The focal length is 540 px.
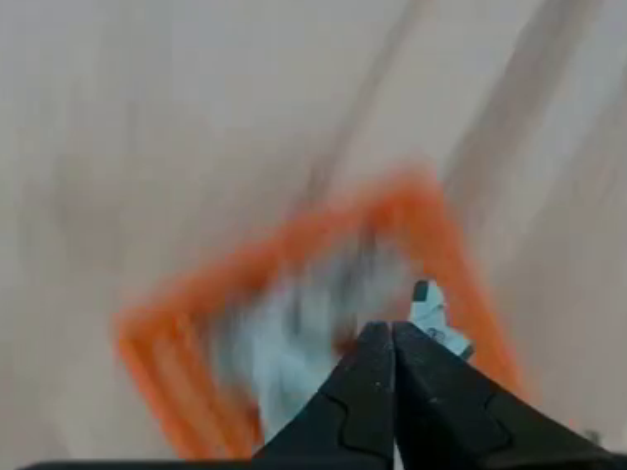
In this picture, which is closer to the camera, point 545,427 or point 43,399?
point 545,427

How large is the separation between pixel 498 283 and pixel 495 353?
1.23 inches

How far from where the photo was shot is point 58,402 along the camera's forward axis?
0.223 meters

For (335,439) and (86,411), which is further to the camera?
(86,411)

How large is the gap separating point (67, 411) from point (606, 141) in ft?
0.838

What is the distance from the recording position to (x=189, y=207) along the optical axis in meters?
0.218

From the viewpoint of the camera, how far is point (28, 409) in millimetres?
222

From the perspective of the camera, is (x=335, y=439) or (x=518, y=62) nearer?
(x=335, y=439)

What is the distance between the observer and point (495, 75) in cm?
22.1

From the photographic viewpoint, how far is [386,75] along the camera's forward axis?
21.8 centimetres

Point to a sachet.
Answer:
(430, 310)

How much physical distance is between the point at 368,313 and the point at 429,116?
0.283 feet

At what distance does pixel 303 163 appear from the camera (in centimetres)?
21.9

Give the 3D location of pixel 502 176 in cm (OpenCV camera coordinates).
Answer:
(8.1, -2.5, 22.5)

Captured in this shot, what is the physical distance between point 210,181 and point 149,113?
0.035 m

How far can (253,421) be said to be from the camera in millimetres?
229

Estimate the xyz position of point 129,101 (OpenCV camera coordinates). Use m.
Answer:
(-0.071, -0.052, 0.212)

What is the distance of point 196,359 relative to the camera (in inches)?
8.85
